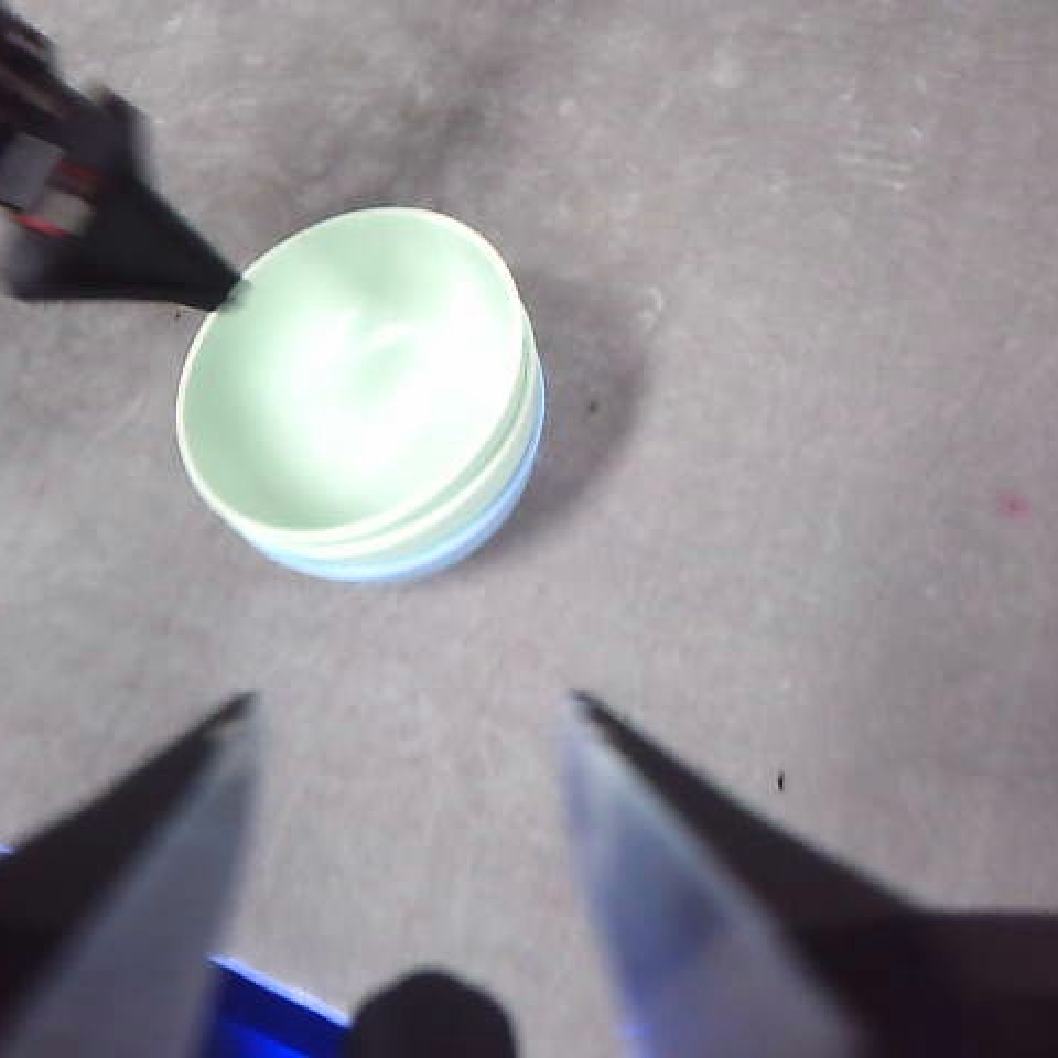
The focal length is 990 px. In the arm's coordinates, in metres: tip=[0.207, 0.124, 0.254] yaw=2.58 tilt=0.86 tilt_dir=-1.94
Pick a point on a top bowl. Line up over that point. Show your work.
Top bowl: at (344, 395)
Spot straight below the gripper: (558, 914)
Error right in the image ~ -0.076 m
Error up in the image ~ 0.205 m
Image right, in the arm's axes = (cos(yaw), sin(yaw)) = (cos(2.58), sin(2.58)) = (-0.846, 0.533)
Image up, in the arm's axes = (-sin(yaw), cos(yaw)) = (-0.533, -0.846)
Move = error right * image right + error up * image up = -0.076 * (-0.846, 0.533) + 0.205 * (-0.533, -0.846) = (-0.045, -0.214) m
New position = tip + move = (0.207, 0.124) + (-0.045, -0.214) = (0.162, -0.090) m
Distance to move = sqrt((-0.045)**2 + (-0.214)**2) = 0.219 m
Lined up before moving (within 0.02 m)? 0.219 >= 0.02, so no
